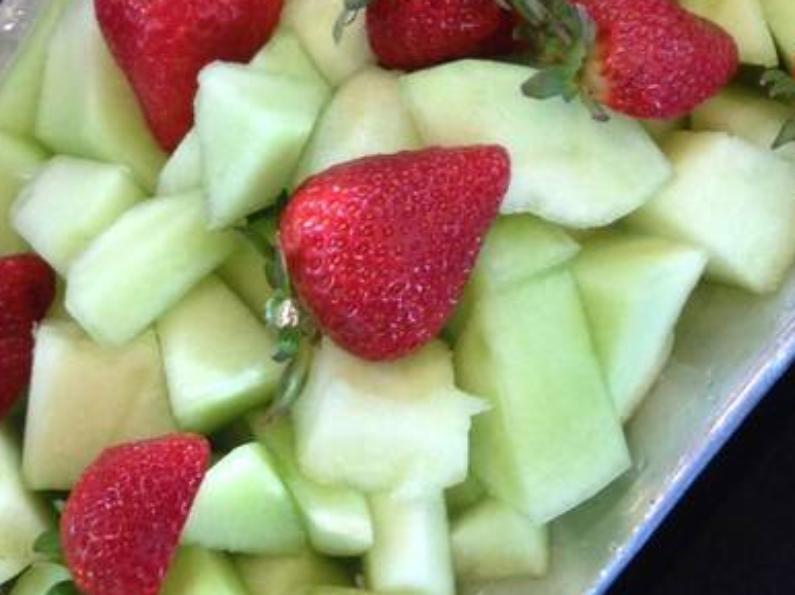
The honeydew melon cube seen at (538, 143) is roughly 0.9 inches across.
From the image, the width of the red strawberry seen at (390, 243) is estimated at 1.4 inches.
The longest measurement of the honeydew melon cube seen at (538, 143) is around 2.1 inches.
From the red strawberry seen at (390, 243) to the honeydew melon cube seen at (538, 143) it is 1.7 inches.
In camera coordinates, the honeydew melon cube seen at (538, 143) has a depth of 21.6 inches.
